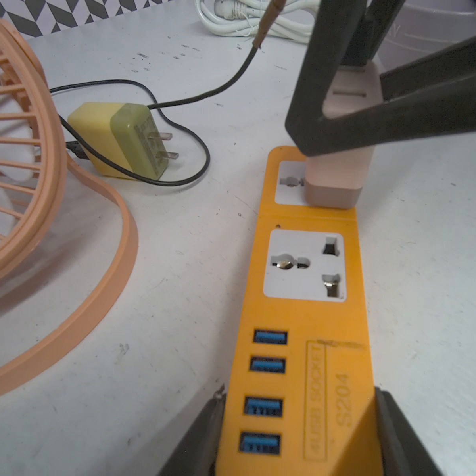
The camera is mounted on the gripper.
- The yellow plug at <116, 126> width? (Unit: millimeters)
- 44 mm.
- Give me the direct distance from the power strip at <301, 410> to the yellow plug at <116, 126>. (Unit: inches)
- 7.2 in.
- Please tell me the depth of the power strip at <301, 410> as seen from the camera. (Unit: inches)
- 3.4 in.
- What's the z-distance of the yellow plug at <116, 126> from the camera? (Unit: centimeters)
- 17.3 cm.
